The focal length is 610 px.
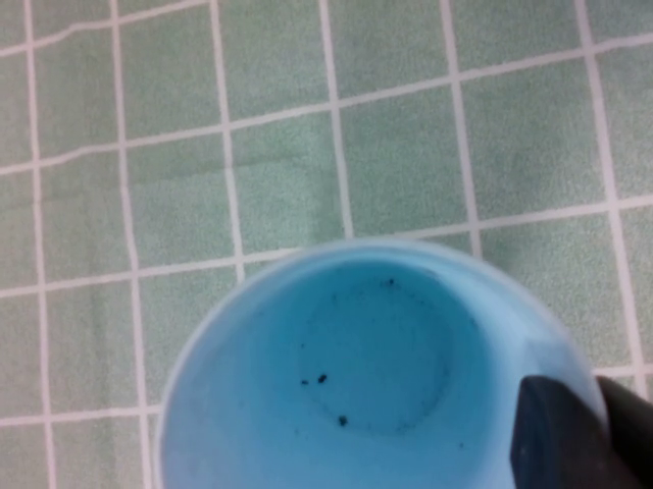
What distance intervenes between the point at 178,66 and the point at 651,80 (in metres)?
0.166

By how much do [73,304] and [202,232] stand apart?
61 millimetres

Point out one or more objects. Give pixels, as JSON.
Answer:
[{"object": "cup", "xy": [347, 378]}]

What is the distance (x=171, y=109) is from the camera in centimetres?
23.9

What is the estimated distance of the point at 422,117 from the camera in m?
0.214

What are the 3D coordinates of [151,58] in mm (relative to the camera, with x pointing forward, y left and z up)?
(242, 65, 76)

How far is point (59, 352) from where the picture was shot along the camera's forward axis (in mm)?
245

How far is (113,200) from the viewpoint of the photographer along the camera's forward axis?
0.243 m

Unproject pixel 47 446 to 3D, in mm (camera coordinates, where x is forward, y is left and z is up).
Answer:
(245, 106, -77)

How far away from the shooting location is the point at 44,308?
9.73 inches

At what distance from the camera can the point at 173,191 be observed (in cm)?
23.7

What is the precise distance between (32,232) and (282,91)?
4.59 inches

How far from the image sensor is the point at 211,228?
232mm

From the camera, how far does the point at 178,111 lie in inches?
9.40
